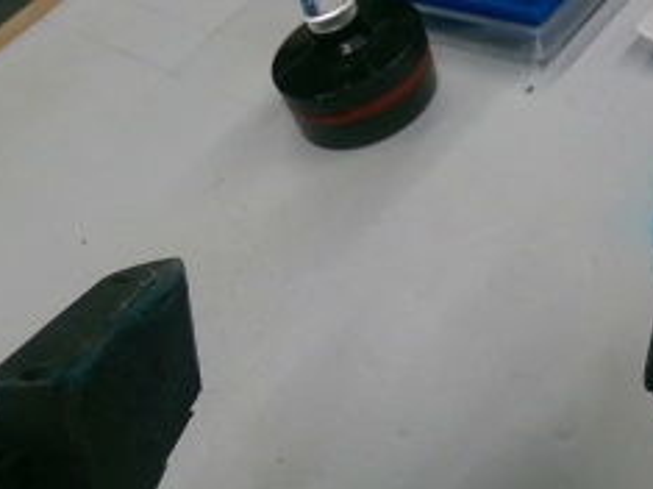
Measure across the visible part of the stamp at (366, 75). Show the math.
Physical size ≈ 5.3 cm
Endpoints: (273, 75), (434, 75)
Size in the image = 434 − 273 = 161 px
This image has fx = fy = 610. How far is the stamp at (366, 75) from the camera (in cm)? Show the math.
Depth = focal length × physical size / size in the image = 610 × 5.3 / 161 = 20.1 cm
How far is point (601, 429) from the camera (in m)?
0.129
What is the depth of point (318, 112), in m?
0.191
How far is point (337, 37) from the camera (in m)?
0.186
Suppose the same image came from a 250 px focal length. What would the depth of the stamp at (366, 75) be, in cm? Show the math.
Depth = focal length × physical size / size in the image = 250 × 5.3 / 161 = 8.2 cm
